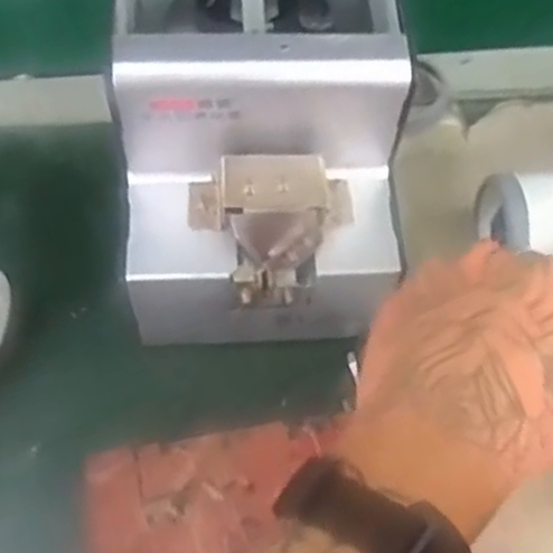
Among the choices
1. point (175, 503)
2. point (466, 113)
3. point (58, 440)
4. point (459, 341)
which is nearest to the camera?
point (459, 341)

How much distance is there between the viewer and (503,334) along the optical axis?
1.045 ft

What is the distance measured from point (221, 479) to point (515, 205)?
0.193 metres

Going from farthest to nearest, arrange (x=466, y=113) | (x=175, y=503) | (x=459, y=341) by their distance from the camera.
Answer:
(x=466, y=113)
(x=175, y=503)
(x=459, y=341)

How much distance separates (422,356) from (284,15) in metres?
0.198

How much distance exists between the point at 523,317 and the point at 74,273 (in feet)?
0.774

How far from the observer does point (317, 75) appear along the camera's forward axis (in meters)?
0.347

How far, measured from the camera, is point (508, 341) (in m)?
0.317

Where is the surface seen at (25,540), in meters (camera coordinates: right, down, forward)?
(-0.111, 0.117, 0.382)

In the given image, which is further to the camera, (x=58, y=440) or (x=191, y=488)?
(x=58, y=440)

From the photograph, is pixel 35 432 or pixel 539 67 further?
pixel 539 67

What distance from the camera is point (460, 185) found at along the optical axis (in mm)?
491

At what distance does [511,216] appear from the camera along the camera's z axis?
16.33 inches

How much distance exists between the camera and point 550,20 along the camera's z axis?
1925 millimetres

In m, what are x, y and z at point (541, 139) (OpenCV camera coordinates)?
(0.158, -0.082, 0.506)

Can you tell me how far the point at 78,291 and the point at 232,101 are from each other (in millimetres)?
149

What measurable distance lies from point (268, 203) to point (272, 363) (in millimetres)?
98

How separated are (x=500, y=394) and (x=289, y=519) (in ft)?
0.291

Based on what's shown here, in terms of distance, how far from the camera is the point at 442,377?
31.1 centimetres

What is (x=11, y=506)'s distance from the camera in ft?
1.271

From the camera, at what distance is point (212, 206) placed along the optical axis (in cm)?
37.3

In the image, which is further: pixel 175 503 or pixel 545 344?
pixel 175 503

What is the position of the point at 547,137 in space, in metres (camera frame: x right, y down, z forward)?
(0.162, -0.083, 0.506)
